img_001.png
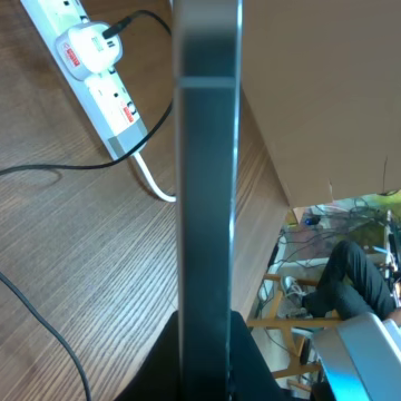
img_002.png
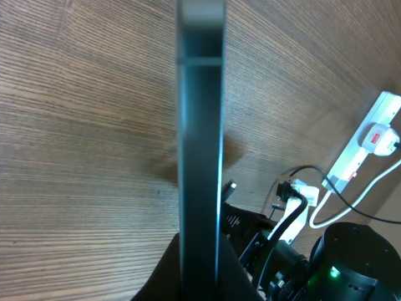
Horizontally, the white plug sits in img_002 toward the right.
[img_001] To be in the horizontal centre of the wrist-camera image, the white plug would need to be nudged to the right.
